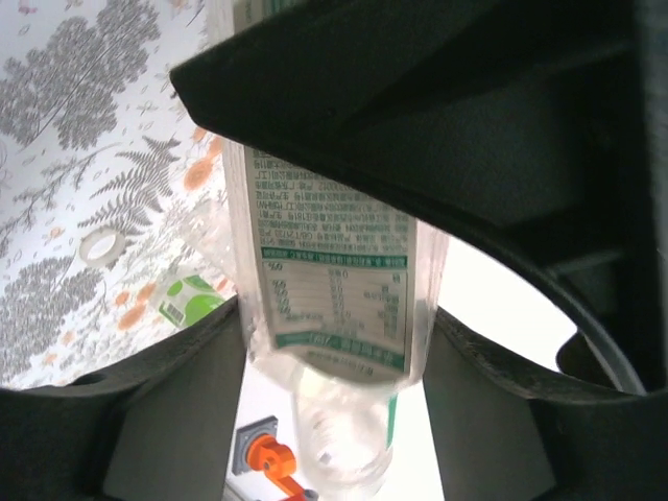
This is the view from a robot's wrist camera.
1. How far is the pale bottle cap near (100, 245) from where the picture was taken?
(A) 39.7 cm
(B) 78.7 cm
(A) 39.7 cm
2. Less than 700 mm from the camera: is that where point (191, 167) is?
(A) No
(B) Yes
(B) Yes
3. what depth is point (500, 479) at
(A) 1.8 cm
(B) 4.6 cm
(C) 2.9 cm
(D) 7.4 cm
(D) 7.4 cm
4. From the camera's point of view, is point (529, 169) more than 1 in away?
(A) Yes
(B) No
(A) Yes
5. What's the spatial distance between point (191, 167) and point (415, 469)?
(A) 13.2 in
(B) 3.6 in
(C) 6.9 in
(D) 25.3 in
(D) 25.3 in
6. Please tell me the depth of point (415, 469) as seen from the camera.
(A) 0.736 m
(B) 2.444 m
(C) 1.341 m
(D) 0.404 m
(A) 0.736 m
